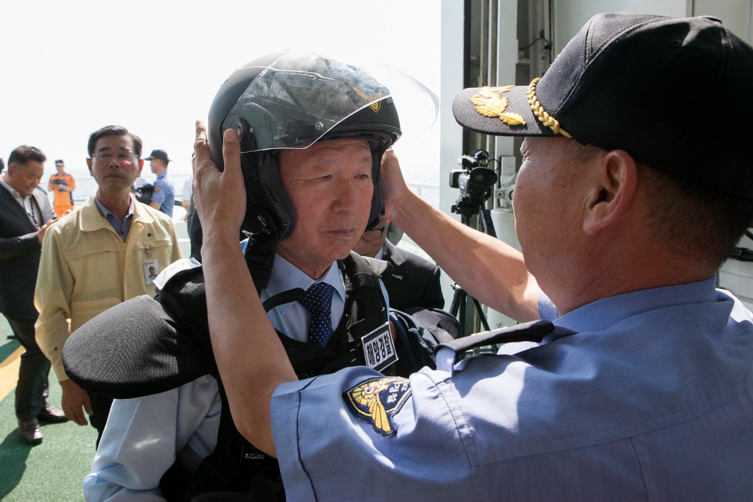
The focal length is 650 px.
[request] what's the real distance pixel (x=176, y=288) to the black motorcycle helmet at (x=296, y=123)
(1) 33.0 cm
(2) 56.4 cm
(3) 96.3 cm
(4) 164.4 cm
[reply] 1
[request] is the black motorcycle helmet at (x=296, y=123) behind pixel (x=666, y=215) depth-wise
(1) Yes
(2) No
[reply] 1
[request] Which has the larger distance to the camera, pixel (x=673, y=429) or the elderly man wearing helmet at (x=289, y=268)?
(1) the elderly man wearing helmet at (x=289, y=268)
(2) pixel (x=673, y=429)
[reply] 1
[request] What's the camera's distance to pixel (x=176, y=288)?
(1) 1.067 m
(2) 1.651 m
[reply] 1
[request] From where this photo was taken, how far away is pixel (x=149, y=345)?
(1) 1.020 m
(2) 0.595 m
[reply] 1
